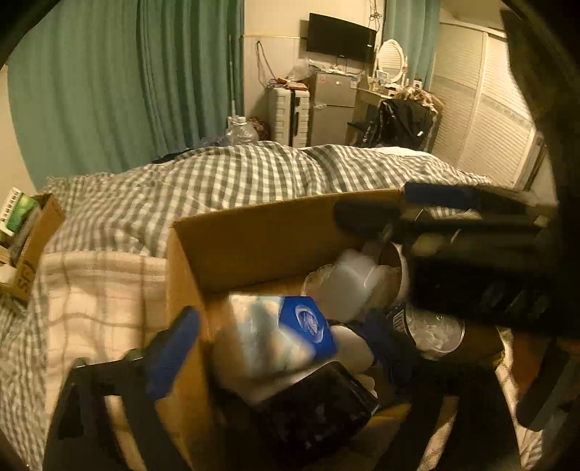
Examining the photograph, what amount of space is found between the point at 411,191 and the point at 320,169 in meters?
0.277

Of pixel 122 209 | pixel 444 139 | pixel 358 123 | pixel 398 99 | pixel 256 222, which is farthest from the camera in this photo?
pixel 444 139

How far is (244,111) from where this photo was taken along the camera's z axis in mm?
1845

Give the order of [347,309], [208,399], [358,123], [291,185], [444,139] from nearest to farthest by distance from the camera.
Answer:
[208,399]
[347,309]
[291,185]
[358,123]
[444,139]

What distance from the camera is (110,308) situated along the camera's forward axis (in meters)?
0.158

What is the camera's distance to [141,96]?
1351 millimetres

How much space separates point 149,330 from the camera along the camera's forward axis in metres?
0.173

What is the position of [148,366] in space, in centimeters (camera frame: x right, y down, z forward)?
(-4.8, 4.2, 6.1)

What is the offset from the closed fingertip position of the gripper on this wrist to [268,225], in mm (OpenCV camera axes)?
(-10, -53, 47)

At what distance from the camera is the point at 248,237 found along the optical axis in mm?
181

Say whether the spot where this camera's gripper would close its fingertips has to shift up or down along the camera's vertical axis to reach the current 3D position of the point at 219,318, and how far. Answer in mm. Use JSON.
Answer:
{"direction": "down", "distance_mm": 36}

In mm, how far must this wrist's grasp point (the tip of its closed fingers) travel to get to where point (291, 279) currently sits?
114

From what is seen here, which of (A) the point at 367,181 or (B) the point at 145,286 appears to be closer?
(B) the point at 145,286

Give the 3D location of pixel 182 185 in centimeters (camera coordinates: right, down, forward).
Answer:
(-13.5, -8.6, 27.5)

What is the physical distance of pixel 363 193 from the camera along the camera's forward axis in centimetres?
18.5

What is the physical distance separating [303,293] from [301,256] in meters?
0.038

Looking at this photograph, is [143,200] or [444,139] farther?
[444,139]

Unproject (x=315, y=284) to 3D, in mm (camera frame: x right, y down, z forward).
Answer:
(34, 36, 220)

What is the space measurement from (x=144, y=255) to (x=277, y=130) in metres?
1.763

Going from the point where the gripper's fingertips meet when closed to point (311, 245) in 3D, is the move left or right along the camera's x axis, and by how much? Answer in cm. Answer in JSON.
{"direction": "right", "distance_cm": 2.9}

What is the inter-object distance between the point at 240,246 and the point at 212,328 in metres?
0.089

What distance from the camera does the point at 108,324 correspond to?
0.149 meters

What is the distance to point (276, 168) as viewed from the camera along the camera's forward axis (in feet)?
1.200

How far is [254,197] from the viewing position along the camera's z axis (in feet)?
1.026

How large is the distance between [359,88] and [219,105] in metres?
1.358

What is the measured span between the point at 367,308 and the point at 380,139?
54.32 inches

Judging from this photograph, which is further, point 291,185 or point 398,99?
point 398,99
